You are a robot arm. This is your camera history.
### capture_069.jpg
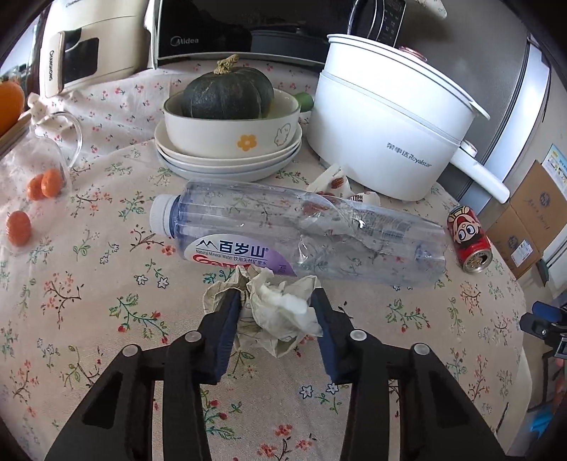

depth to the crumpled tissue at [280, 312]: 9.6 cm
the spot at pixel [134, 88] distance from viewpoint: 22.1 cm
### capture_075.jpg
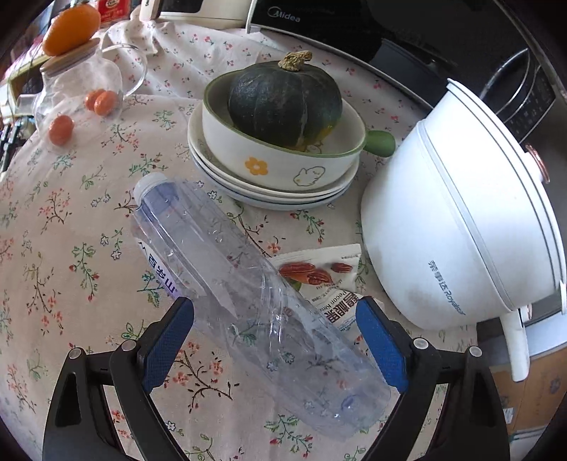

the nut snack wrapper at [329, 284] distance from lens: 16.0 cm
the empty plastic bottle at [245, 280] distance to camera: 13.5 cm
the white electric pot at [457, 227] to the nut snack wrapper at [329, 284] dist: 10.4 cm
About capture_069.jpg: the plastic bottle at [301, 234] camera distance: 13.1 cm
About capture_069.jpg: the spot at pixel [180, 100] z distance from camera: 18.9 cm
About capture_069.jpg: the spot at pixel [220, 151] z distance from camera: 17.5 cm
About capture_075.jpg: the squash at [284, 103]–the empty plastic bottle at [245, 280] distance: 12.4 cm
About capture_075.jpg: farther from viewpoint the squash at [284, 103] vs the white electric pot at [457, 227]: the squash
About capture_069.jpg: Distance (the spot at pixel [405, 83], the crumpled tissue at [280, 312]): 22.6 cm
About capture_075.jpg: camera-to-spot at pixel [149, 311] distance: 13.3 cm
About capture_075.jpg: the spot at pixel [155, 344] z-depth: 6.8 cm
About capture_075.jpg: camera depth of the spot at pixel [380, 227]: 17.9 cm
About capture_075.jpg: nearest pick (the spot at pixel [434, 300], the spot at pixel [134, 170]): the spot at pixel [434, 300]
